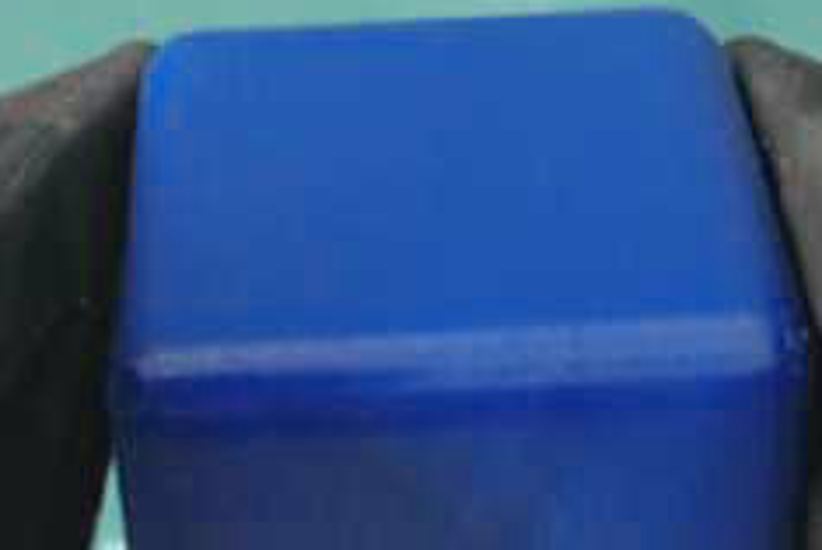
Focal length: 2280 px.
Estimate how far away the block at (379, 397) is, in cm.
12.2
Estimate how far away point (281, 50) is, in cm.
14.0
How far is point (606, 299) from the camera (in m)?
0.12
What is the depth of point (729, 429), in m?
0.12
